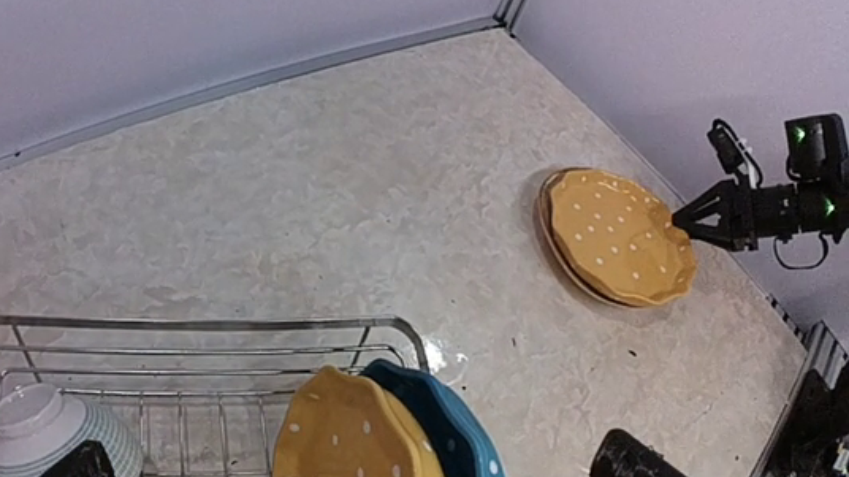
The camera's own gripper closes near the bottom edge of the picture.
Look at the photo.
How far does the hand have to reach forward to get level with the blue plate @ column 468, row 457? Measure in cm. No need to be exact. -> Still 9 centimeters.
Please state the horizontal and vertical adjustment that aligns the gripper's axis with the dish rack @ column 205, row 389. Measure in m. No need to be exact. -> The in-plane displacement from the gripper axis to the dish rack @ column 205, row 389 amounts to 0.11 meters to the left and 0.23 meters down.
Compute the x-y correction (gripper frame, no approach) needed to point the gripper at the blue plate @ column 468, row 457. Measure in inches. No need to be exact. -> In the gripper's own frame, pointing the fingers straight at the blue plate @ column 468, row 457 calls for a shift of 2 inches to the right and 5 inches down.
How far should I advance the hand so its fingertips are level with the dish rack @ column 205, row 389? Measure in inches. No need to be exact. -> Roughly 10 inches.
